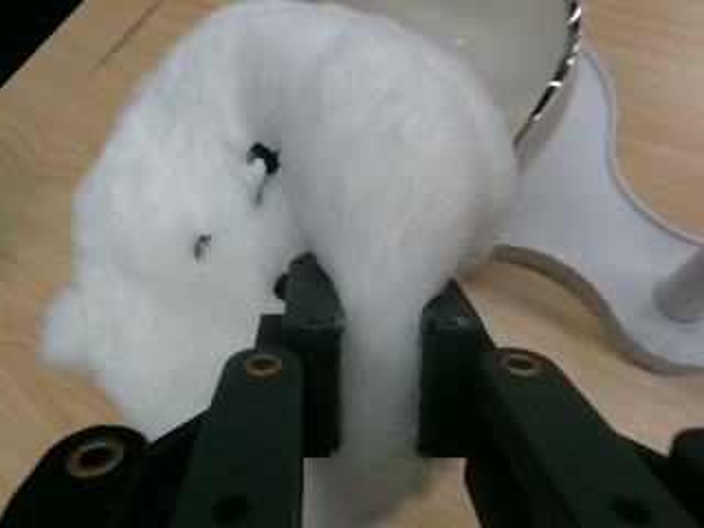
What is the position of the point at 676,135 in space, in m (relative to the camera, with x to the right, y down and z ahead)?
(0.166, -0.066, 0.253)

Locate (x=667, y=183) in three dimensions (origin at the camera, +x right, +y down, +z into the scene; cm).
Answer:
(15.5, -4.0, 24.3)

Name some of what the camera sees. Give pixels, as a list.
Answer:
- white fluffy toy [300, 199]

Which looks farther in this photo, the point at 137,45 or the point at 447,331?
the point at 137,45

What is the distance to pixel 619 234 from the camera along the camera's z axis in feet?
0.73

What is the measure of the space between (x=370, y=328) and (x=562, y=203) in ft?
0.61

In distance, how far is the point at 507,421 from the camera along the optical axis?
0.06 metres

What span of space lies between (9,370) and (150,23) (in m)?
0.27

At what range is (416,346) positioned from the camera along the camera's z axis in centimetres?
8.0

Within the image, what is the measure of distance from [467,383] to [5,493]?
27.1 centimetres

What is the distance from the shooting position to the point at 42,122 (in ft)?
1.12

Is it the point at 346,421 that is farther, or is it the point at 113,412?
the point at 113,412

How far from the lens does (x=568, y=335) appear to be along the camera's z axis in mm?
222

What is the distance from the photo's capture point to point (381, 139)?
3.13 inches

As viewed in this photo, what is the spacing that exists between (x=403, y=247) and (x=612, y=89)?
252 mm

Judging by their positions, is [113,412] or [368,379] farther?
[113,412]

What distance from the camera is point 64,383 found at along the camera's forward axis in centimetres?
25.3

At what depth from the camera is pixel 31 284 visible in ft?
0.93
